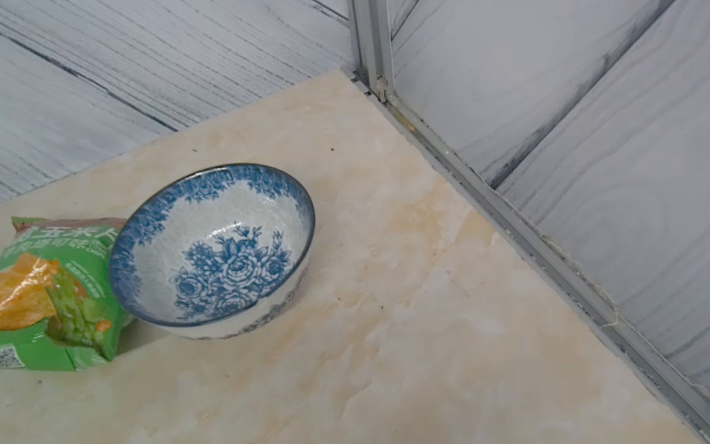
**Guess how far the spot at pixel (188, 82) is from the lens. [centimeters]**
45 cm

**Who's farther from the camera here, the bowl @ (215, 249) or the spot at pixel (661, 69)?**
The bowl @ (215, 249)

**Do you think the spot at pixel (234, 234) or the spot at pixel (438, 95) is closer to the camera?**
The spot at pixel (234, 234)

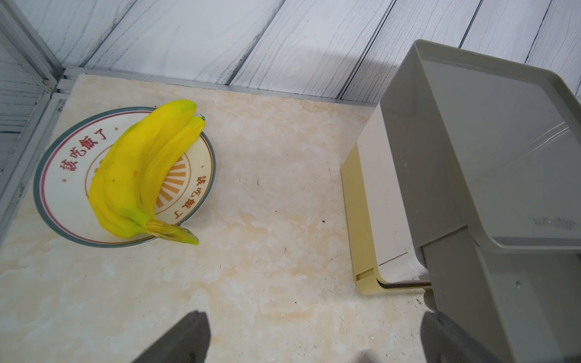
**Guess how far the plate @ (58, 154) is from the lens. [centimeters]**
32 cm

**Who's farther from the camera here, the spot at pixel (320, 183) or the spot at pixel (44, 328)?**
The spot at pixel (320, 183)

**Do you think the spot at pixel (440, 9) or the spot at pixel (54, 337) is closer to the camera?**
The spot at pixel (54, 337)

